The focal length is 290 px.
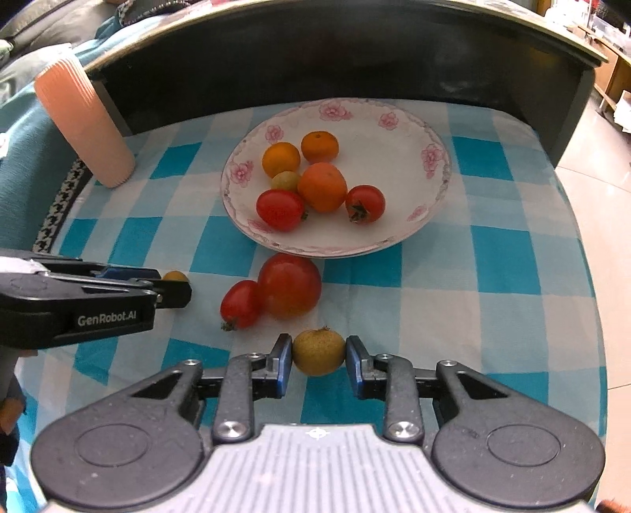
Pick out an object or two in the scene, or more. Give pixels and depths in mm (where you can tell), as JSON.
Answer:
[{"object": "ribbed pink cup", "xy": [87, 122], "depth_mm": 212}, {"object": "floral white plate", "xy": [394, 130], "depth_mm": 243}, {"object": "small yellow-brown fruit", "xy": [318, 352], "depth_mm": 132}, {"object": "tiled floor", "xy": [607, 165]}, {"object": "big red tomato", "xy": [290, 285], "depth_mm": 175}, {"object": "dark raised wall", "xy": [335, 59], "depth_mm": 245}]

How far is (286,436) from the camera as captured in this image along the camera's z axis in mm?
56

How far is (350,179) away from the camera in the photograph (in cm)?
23.7

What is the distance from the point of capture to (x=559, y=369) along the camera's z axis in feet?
0.48

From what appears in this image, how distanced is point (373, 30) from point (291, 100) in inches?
5.17

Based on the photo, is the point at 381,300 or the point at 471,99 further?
the point at 471,99

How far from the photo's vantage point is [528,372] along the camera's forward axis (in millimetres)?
152

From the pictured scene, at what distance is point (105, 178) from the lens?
0.28m

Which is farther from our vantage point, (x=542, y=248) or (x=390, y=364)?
(x=542, y=248)

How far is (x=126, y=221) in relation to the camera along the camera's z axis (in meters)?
0.27

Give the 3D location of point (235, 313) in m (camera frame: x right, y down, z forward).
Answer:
(-0.053, 0.025, 0.186)

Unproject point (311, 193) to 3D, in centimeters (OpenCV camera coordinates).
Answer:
(-0.4, -5.8, 20.3)

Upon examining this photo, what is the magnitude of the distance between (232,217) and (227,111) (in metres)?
0.21

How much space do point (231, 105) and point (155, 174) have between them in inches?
5.01

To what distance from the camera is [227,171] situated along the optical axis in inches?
8.97

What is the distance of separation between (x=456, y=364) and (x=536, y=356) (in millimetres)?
129

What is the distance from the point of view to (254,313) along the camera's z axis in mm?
190

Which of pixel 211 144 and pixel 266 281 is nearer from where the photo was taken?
pixel 266 281
